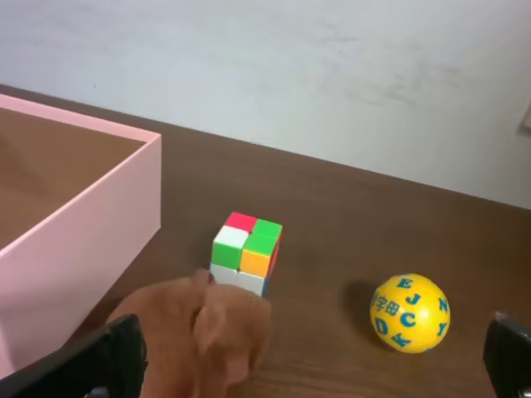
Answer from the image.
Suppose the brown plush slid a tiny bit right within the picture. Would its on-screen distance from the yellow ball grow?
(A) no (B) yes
(A)
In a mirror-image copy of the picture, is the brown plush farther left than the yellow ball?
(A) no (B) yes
(A)
